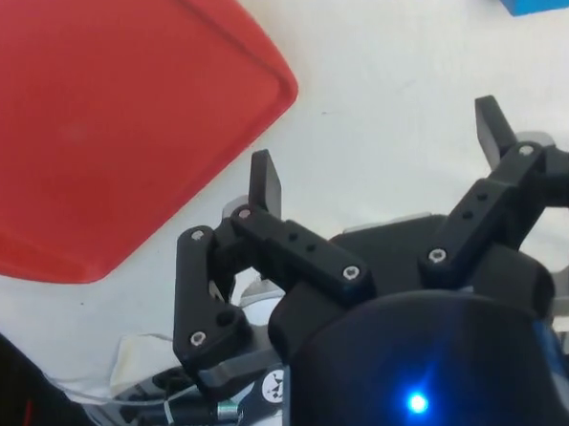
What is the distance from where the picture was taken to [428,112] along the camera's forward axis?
543 mm

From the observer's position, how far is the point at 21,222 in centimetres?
60.0

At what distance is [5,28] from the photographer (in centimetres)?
44.7

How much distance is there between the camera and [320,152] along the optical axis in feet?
1.857

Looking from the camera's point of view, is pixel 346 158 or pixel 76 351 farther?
pixel 76 351

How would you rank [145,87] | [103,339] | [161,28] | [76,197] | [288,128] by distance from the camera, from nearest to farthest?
[161,28] → [145,87] → [288,128] → [76,197] → [103,339]

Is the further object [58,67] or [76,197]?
[76,197]

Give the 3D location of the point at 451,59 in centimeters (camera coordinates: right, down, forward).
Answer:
(14.4, -13.2, 50.3)

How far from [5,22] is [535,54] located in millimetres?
431

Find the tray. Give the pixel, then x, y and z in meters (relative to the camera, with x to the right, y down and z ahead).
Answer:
[105, 113], at (-0.156, -0.087, 0.511)

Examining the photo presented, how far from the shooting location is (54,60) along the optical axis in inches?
18.52

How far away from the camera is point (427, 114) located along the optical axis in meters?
0.544

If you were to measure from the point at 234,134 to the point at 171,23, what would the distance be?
0.389 feet

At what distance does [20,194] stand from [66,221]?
5.3 centimetres

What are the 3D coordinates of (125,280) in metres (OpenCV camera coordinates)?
(-0.187, 0.079, 0.687)

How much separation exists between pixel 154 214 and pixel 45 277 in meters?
0.143

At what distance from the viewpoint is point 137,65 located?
47.9 centimetres

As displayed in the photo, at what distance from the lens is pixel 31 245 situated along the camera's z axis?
62.4 centimetres
